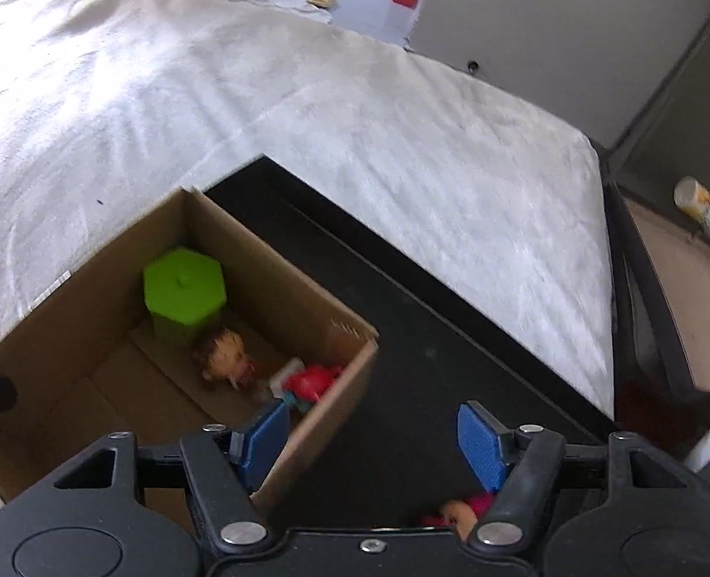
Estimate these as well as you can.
Figure out whether the black tray @ <419, 327> or pixel <172, 277> is nearer the camera.
pixel <172, 277>

Say how far pixel <172, 277> is from pixel <560, 261>. (Unit: metres) Digits only.
0.37

Which one is more in the foreground, pixel <70, 49> or pixel <95, 146>?
pixel <95, 146>

Give me the depth of pixel <494, 106>. (Unit: metres) Digits only.
0.54

From where this photo was taken, how far away is pixel <413, 342>, in metres? Digits only.
0.33

